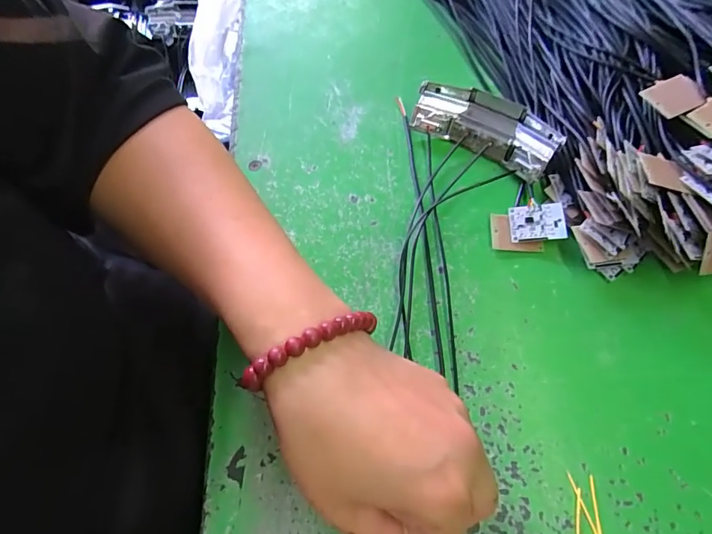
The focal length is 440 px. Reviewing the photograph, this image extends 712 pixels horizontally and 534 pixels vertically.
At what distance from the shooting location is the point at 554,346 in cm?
25.4

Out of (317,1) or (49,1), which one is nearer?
(49,1)

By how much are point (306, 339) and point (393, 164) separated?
0.173 m

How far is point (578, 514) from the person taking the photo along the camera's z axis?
0.724 feet

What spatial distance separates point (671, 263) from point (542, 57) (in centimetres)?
16.7

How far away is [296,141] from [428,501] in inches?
9.84

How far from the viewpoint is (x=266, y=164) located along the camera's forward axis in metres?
0.320

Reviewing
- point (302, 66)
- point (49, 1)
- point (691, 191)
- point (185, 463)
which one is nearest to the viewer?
point (49, 1)

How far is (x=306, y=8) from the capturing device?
376 millimetres

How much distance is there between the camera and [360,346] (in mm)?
190

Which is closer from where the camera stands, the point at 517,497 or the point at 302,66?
the point at 517,497

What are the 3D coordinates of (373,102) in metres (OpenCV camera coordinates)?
(0.013, -0.124, 0.335)

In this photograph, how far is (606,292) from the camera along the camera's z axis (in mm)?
265

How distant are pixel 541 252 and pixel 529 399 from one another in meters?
0.091

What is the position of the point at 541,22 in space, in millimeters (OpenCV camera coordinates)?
(134, -176, 319)

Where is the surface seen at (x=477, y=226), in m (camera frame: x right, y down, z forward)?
(0.078, -0.026, 0.285)

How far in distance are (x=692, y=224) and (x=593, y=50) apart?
0.134 m

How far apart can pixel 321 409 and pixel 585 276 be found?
0.188m

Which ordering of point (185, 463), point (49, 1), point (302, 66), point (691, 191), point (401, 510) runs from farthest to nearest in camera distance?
point (302, 66) → point (185, 463) → point (691, 191) → point (49, 1) → point (401, 510)

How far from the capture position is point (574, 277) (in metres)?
0.268

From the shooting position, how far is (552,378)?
248mm

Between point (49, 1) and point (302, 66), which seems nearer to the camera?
point (49, 1)

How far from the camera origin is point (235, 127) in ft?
1.087
